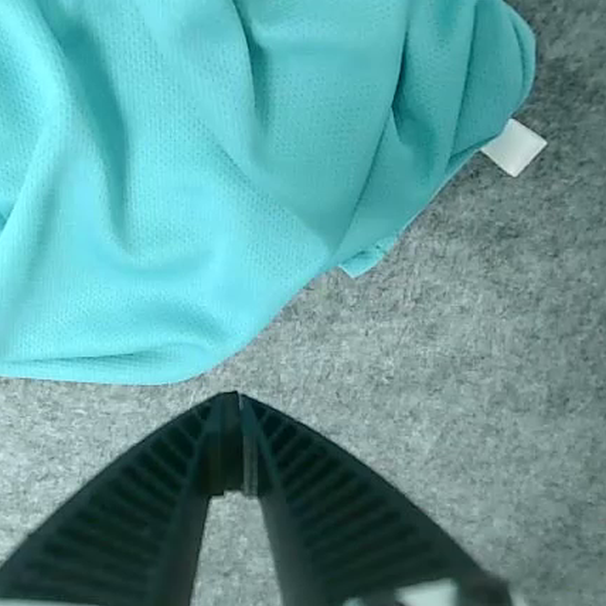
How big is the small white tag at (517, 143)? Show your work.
Actual span ≈ 1.2 cm
Edges: (498, 164), (530, 130)
Span in pixels = √((530 - 498)² + (164 - 130)²) = 47 px
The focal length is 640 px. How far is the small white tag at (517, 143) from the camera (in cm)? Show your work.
Depth = focal length · actual span / span in pixels = 640 · 1.2 / 47 = 16.3 cm
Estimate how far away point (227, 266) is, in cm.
17.9
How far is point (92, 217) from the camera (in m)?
0.168
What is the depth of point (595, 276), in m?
0.203
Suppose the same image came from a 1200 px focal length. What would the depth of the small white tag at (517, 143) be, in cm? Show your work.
Depth = focal length · actual span / span in pixels = 1200 · 1.2 / 47 = 30.6 cm
